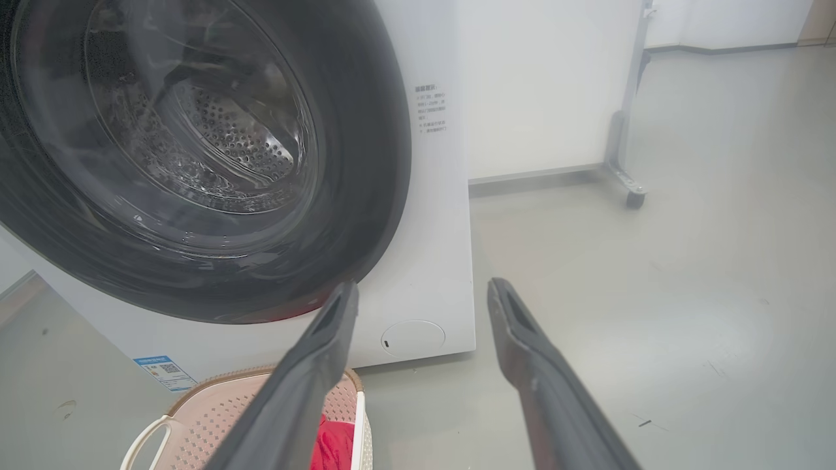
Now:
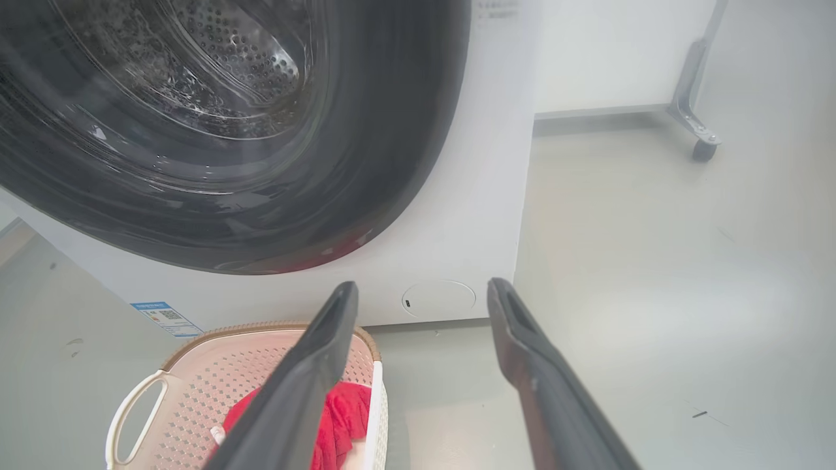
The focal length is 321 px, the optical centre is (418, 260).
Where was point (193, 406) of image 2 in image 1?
[192, 450]
